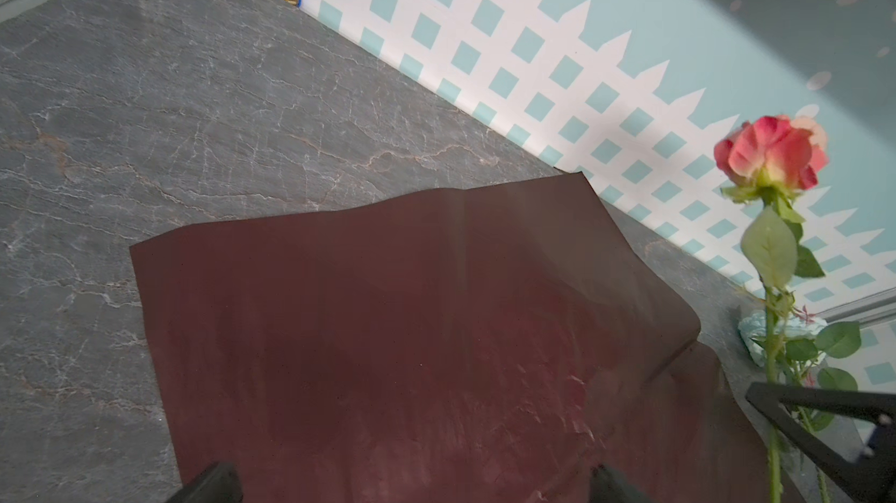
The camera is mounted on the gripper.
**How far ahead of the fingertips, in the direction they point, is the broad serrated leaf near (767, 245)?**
8.1 inches forward.

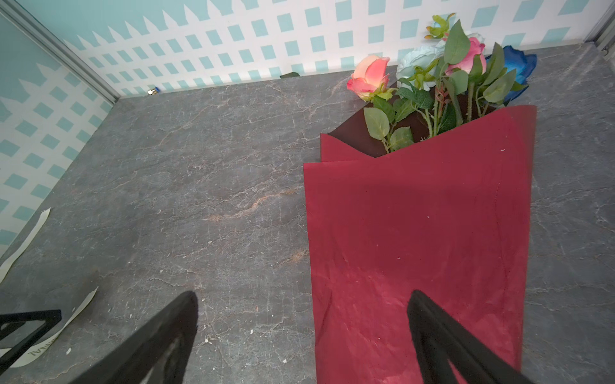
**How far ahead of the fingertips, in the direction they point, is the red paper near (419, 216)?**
5.9 inches forward.

